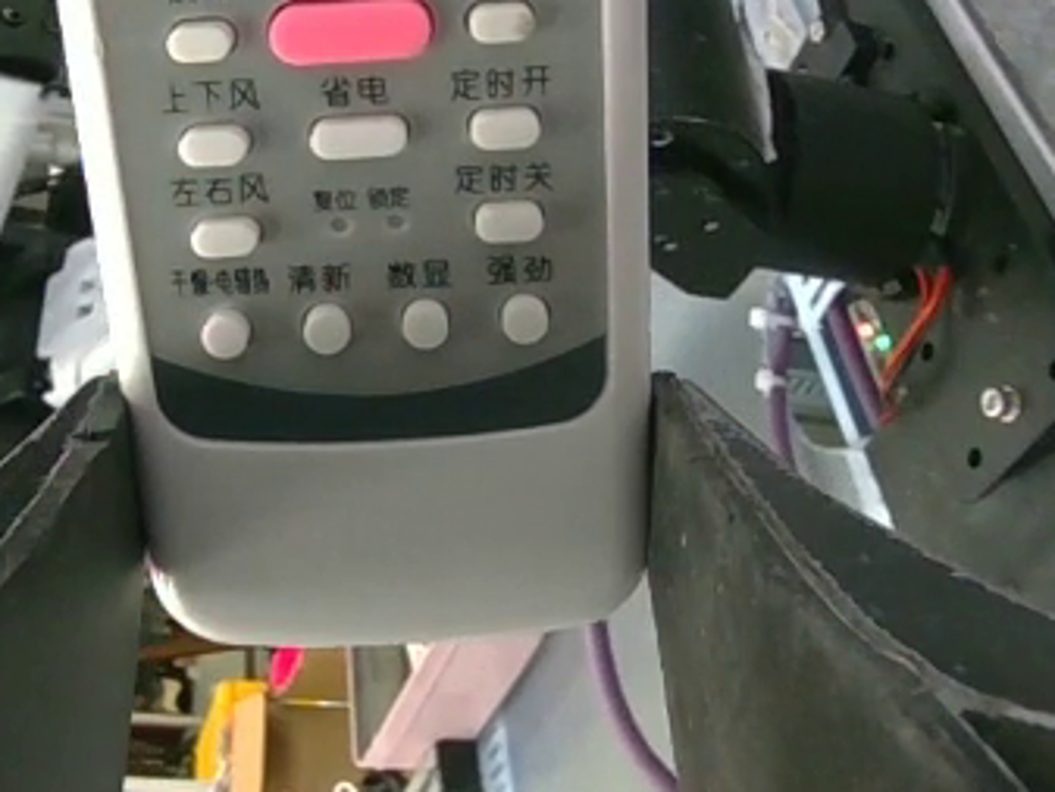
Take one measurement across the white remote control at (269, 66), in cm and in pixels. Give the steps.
Actual size ≈ 5.2 cm
Edges: (69, 70), (641, 61)
Apparent size = √((641 − 69)² + (70 − 61)²) = 572 px
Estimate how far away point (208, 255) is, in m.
0.127
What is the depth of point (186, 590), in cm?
13.9
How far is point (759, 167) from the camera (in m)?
0.371
